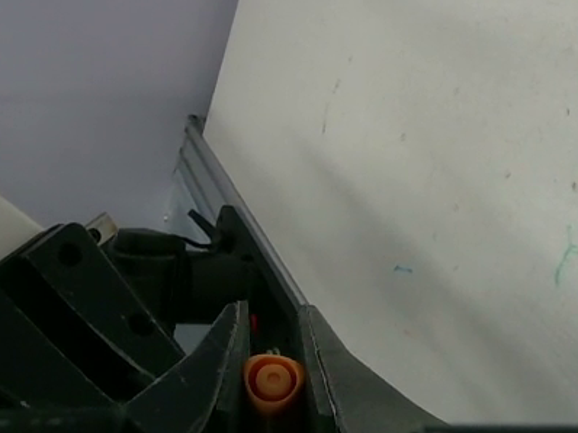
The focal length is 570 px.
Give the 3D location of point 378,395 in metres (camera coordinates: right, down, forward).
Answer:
(0.013, 0.027, 0.087)

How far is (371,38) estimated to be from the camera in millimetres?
390

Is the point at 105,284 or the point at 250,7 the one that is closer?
the point at 105,284

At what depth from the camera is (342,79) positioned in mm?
418

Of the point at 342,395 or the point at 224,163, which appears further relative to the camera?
the point at 224,163

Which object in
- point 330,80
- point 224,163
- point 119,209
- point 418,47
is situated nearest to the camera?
point 418,47

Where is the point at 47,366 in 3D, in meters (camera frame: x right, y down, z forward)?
(-0.071, 0.044, 0.166)

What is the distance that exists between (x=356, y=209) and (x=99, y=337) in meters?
0.24

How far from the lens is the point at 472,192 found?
295mm

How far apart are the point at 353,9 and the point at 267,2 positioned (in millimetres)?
162

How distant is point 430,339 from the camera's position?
1.020 feet

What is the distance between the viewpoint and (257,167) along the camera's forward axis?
53.5 cm

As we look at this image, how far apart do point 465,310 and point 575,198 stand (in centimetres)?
8.0

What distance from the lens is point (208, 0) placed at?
0.66 meters

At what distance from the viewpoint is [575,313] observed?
9.34 inches

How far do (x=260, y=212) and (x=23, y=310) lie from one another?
0.35m

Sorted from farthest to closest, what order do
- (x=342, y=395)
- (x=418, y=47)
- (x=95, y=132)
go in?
(x=95, y=132)
(x=418, y=47)
(x=342, y=395)

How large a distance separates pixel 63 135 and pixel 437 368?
53.6 cm

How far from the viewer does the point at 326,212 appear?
1.377 feet

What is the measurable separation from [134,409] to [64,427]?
4.9cm

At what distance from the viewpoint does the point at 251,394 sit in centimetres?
10.0

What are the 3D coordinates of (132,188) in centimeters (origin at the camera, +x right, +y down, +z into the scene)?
(-20.4, -3.7, 74.3)
